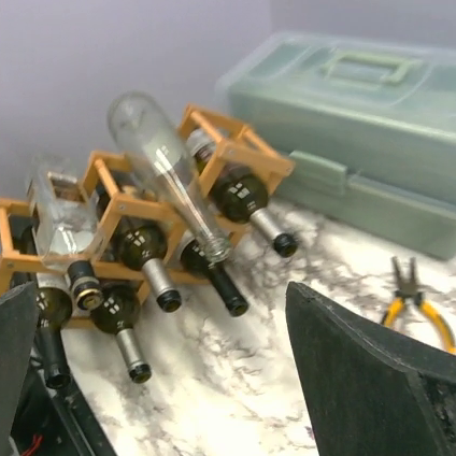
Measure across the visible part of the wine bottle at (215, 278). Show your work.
Actual size: about 13.3 cm
Endpoints: (180, 244), (247, 309)
Apparent size = sqrt((247 - 180)^2 + (309 - 244)^2) = 93 px
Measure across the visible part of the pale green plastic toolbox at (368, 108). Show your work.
Actual size: about 27.4 cm
Endpoints: (354, 226), (376, 44)
Apparent size = sqrt((376 - 354)^2 + (226 - 44)^2) = 183 px
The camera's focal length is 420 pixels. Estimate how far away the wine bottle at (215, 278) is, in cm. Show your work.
Distance from the camera = focal length * actual size / apparent size = 420 * 13.3 / 93 = 60.1 cm
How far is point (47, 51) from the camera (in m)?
0.649
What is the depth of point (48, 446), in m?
0.575
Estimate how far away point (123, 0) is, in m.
0.678
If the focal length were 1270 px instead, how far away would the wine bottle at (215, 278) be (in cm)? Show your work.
Distance from the camera = focal length * actual size / apparent size = 1270 * 13.3 / 93 = 181.6 cm
